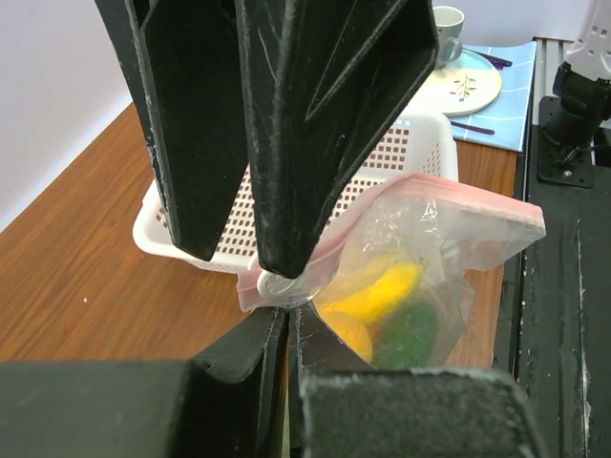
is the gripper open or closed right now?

it looks closed, or nearly so, on the edge of the bag.

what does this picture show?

it shows a black robot gripper at the pink edge of a clear bag of colorful items, with a white basket and a place setting behind it on a wooden table.

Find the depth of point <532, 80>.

around 0.674 meters

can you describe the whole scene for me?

a robot gripper with black fingers is at a wooden table, right by a clear plastic bag with a pink top edge that has yellow, orange and green items inside. behind the bag is a white plastic basket with holes in it, and further back there's a plate and a mug on a light blue cloth. part of another robot arm can be seen on the right.

